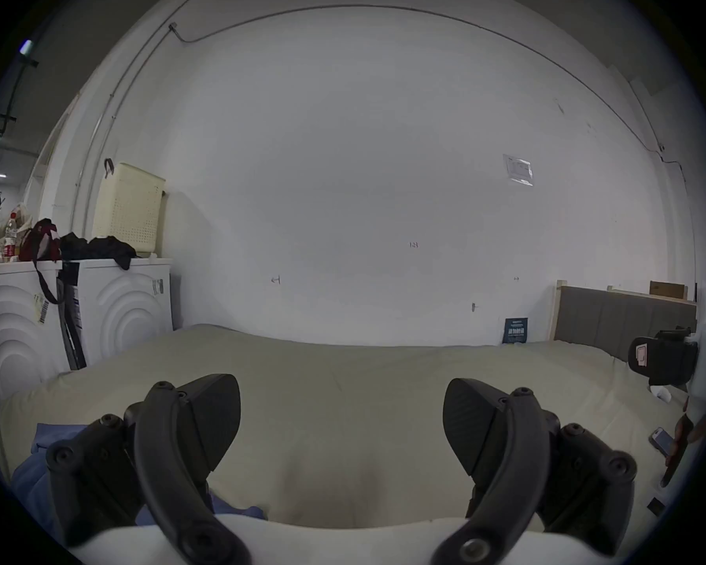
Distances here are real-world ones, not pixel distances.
Operator: Say how far the spot at [159, 214] is from the spot at [531, 239]. No need to be exact. Reply in plain English.
Robot: approx 217 cm
Operator: From the camera's point of view, is the spot at [187, 262] more than 200 cm away?
Robot: No
Operator: How far off is the spot at [219, 130] from whoever took this picture? No need to be exact. Reply in plain English.
Robot: Close to 99 cm.
Operator: Give the 3D distance separating the spot at [187, 262] and the spot at [388, 242]. No need to be exact. Reply in plain English.
Robot: About 111 cm.
Operator: Camera distance of the spot at [388, 242]? No need to be exact. Reply in plain English.
Robot: 101 cm from the camera.
